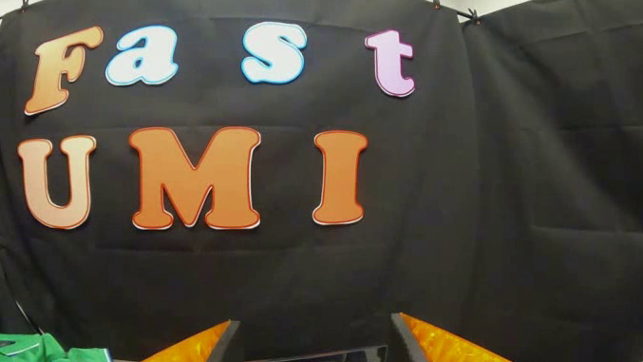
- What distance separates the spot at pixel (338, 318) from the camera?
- 0.950 m.
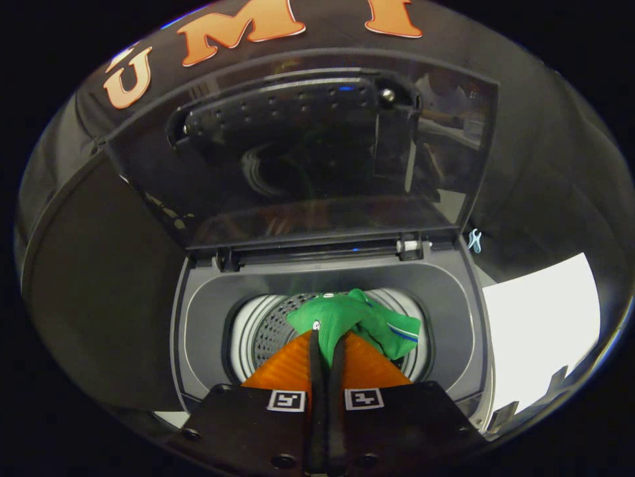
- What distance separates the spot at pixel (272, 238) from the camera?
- 0.256 m.
